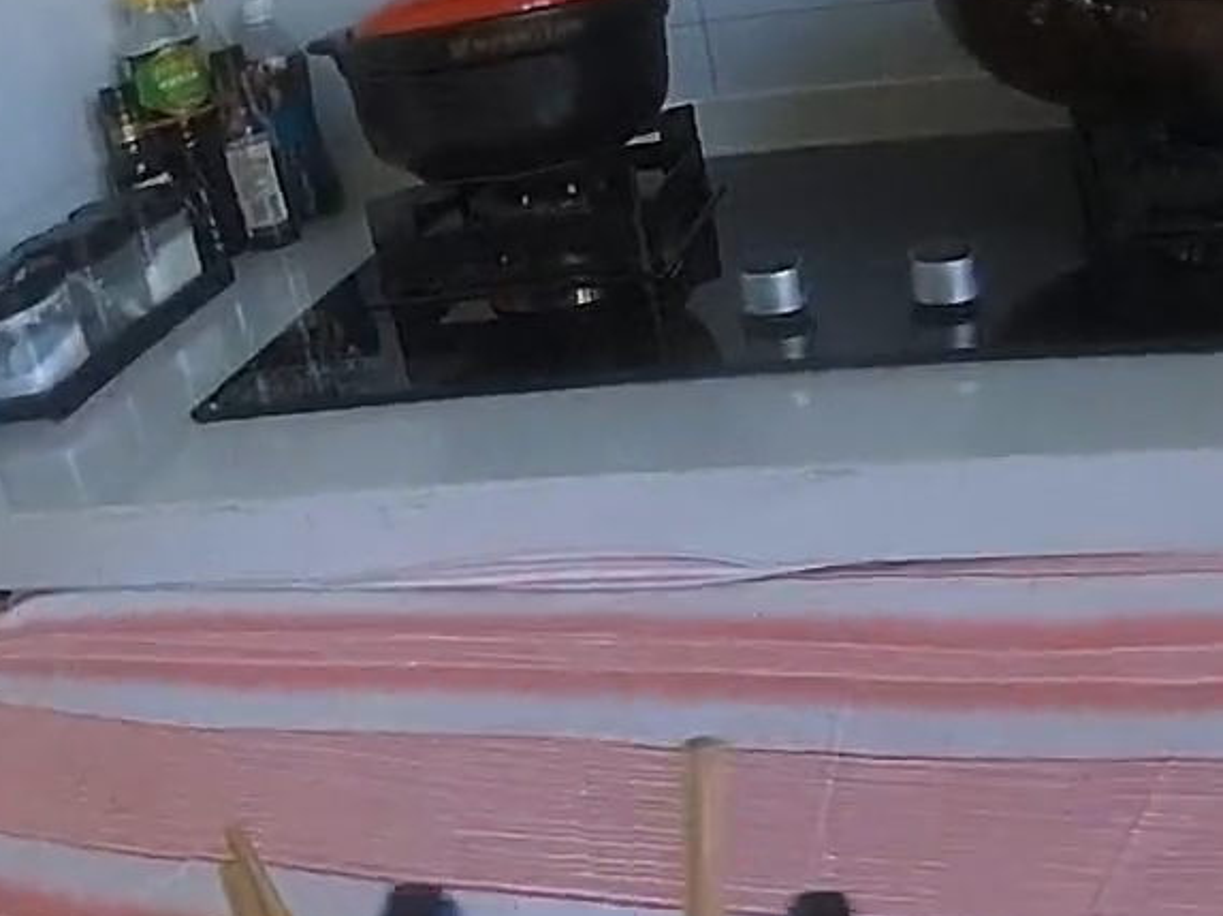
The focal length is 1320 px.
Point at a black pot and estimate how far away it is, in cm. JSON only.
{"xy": [509, 97], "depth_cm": 74.2}
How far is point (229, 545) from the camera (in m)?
0.64
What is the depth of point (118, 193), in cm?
95.0
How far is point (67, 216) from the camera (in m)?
0.96
